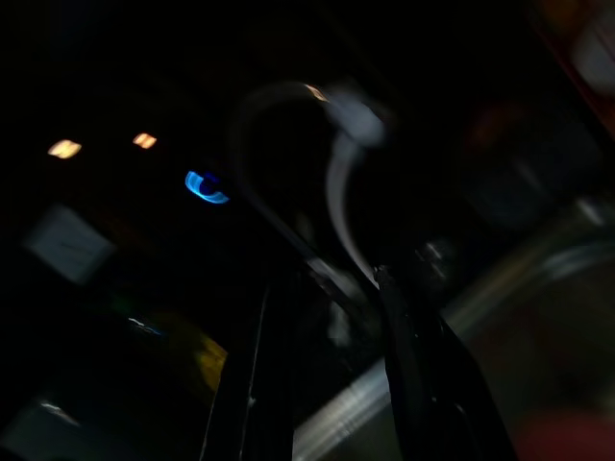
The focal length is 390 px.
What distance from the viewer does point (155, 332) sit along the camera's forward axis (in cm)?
50.5

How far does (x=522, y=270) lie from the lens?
404 mm

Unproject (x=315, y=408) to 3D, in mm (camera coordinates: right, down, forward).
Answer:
(12, 222, 461)

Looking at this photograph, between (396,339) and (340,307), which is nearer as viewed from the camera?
(396,339)

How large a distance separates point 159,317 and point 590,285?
0.487 metres

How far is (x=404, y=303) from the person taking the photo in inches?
3.38

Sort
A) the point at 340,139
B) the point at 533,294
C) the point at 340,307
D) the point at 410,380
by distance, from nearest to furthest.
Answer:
1. the point at 410,380
2. the point at 340,139
3. the point at 533,294
4. the point at 340,307

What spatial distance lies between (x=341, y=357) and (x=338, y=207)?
21.3 centimetres

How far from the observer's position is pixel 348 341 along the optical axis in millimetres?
472

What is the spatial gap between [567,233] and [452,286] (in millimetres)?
127

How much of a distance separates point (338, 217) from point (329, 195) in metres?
0.027

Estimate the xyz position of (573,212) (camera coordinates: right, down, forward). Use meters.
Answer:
(0.274, -0.011, 0.393)

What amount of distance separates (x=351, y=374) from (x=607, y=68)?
384 mm

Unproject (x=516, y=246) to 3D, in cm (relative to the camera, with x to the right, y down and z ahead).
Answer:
(22.9, 2.5, 41.7)

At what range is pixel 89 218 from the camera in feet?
1.608

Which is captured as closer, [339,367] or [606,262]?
[606,262]

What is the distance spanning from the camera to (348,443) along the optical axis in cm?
43.6

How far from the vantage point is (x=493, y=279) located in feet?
1.363

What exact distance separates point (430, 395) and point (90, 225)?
519mm

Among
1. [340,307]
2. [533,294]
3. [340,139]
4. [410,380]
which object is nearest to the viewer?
[410,380]

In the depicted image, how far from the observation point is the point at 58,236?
493 mm

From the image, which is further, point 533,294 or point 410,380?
point 533,294

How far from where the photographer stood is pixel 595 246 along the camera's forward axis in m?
0.367
